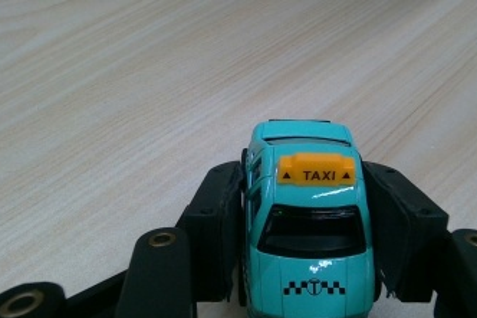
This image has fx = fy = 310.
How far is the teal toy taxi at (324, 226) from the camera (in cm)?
8.1
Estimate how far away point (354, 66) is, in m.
0.15
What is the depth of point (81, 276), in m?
0.10
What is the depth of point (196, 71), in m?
0.15
